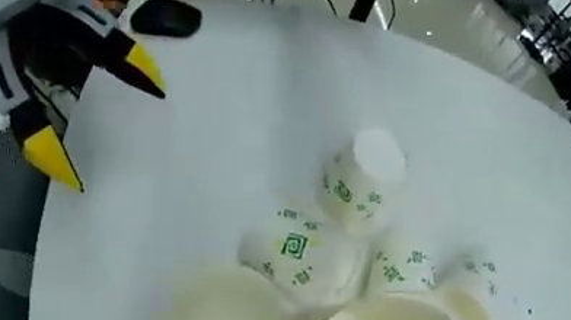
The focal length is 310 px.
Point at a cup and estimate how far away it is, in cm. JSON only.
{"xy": [293, 250], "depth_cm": 22.0}
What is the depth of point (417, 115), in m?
0.39
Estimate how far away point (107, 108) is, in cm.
29.7
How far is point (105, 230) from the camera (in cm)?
25.1
